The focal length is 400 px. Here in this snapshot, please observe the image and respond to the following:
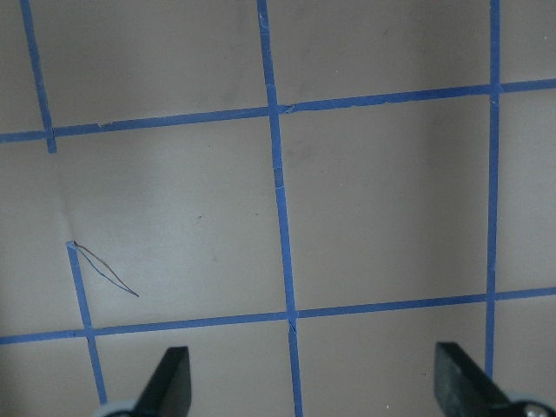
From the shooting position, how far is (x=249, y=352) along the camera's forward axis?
1.624ft

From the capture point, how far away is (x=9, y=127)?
437 mm

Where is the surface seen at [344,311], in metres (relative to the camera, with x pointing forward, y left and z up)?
(0.484, -0.077, -0.123)

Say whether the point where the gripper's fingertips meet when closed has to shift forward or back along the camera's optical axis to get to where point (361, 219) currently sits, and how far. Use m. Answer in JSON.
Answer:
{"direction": "forward", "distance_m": 0.300}

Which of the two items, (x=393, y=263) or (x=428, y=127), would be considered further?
(x=393, y=263)

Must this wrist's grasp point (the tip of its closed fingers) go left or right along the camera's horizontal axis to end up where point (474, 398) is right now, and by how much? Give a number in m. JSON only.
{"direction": "right", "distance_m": 0.044}

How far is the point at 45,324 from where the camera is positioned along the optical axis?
486 mm

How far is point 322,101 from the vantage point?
0.43 metres

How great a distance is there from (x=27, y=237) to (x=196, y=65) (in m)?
0.28

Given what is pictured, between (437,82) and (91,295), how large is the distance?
45.9 centimetres

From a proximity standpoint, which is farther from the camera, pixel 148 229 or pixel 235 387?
pixel 235 387

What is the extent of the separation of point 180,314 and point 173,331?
0.03 metres

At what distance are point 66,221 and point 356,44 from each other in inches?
14.72

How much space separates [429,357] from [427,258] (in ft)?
0.42

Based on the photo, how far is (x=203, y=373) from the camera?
501 mm

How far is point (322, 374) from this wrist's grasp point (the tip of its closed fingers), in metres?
0.38

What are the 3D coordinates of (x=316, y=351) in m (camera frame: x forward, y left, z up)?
(0.495, -0.045, -0.175)

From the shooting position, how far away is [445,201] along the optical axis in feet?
1.50

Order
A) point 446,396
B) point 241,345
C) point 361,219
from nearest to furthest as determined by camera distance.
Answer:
1. point 446,396
2. point 361,219
3. point 241,345

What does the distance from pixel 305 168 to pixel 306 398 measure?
0.29 meters

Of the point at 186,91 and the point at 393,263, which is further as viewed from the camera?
the point at 393,263

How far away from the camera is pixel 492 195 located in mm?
455

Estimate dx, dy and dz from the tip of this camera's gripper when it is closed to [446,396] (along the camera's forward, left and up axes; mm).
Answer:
(-26, -44, -5)

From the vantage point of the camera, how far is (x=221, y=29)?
41.7 cm

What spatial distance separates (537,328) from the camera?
0.49 m

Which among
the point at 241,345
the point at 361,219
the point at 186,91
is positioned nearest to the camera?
the point at 186,91

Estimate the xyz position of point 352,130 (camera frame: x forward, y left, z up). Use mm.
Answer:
(439, -79, 85)
